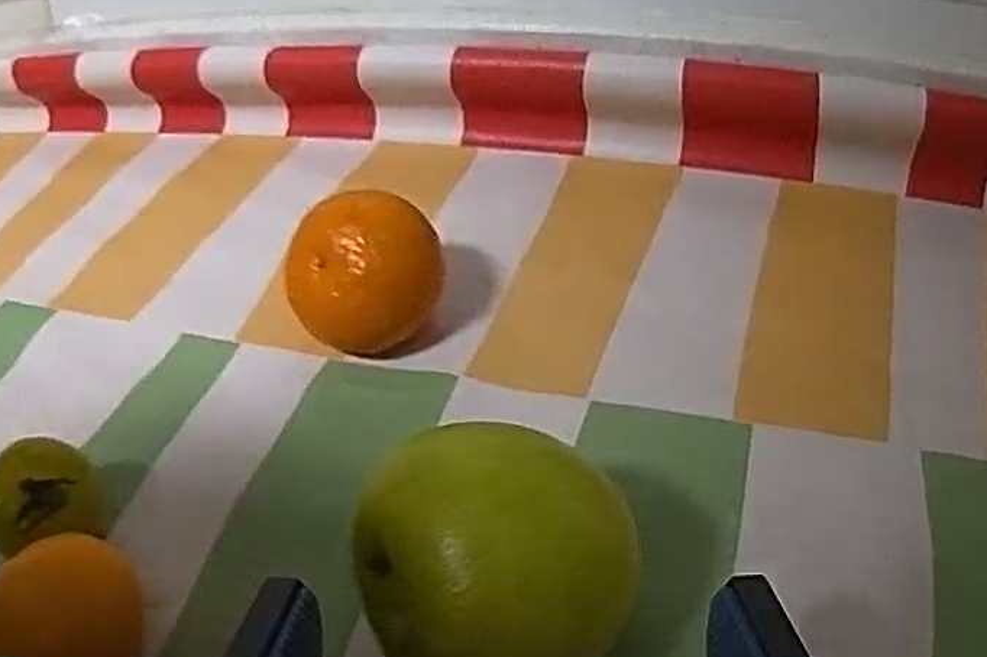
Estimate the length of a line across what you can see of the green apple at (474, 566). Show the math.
Actual size ≈ 4.6 cm
Edge pixels: (355, 566), (638, 566)
Size in the image = 638 - 355 = 283 px
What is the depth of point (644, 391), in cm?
21.1
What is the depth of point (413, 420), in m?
0.209
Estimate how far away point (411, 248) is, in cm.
21.1
